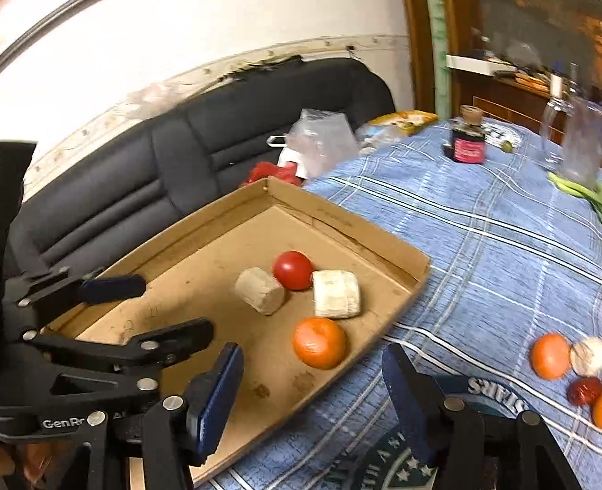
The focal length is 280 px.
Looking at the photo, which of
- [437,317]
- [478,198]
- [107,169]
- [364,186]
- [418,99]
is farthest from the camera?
[418,99]

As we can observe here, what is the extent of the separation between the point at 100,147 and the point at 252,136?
2.074 feet

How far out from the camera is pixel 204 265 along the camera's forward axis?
260mm

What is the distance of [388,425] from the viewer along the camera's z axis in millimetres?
135

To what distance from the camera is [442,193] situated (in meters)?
0.279

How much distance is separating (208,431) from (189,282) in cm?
19.7

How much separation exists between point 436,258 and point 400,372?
0.170 meters

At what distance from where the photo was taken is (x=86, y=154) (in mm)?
894

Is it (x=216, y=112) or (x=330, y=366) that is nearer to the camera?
(x=330, y=366)

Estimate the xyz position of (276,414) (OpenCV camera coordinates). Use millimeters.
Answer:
(-16, 103, 149)

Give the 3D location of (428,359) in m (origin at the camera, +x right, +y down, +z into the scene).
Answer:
(0.086, 0.075, 0.162)

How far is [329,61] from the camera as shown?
1.039 metres

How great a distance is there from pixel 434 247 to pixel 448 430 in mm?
206

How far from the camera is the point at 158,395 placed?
79mm

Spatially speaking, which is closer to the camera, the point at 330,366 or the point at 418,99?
the point at 330,366

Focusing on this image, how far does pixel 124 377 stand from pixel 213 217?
21.7 centimetres

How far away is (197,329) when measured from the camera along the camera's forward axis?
0.133 m

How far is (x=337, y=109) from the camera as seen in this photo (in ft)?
3.514

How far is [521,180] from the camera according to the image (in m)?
0.302

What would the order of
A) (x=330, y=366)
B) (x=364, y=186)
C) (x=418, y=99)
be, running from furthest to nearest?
(x=418, y=99)
(x=364, y=186)
(x=330, y=366)

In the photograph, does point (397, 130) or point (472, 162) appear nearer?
point (472, 162)

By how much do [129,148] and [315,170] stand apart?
2.225 feet

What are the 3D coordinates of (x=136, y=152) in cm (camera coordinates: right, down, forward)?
(-58.5, -34.3, 83.2)
